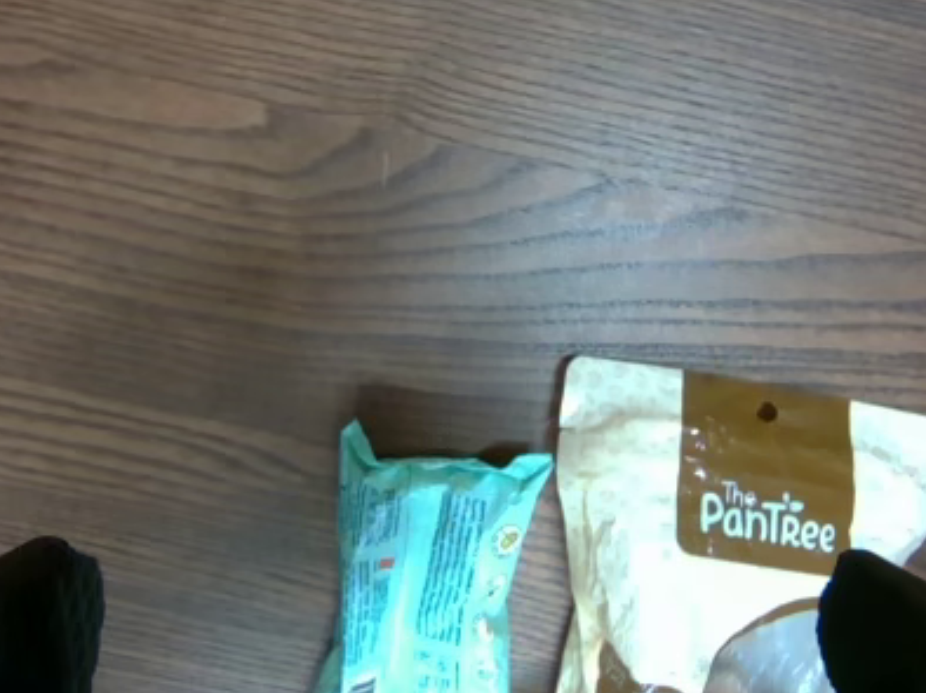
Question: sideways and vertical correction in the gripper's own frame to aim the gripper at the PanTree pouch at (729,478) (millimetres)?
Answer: right 100 mm, then down 101 mm

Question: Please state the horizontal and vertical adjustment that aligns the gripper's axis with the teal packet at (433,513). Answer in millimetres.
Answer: left 7 mm, then down 108 mm

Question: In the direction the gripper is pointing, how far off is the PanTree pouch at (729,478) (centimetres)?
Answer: approximately 15.0 cm

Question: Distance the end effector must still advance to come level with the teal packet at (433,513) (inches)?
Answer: approximately 5.5 in

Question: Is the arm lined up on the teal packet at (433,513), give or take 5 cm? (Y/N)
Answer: N

